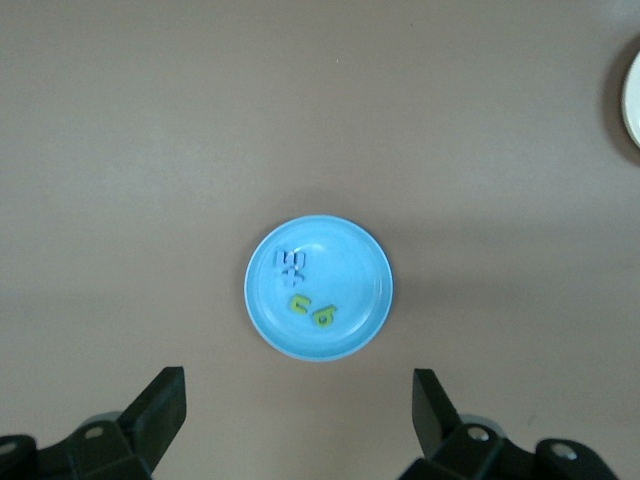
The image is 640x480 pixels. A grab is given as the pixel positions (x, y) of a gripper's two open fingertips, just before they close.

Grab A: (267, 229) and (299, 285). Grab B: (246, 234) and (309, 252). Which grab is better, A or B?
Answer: A

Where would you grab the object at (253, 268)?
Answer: [[247, 256], [309, 277]]

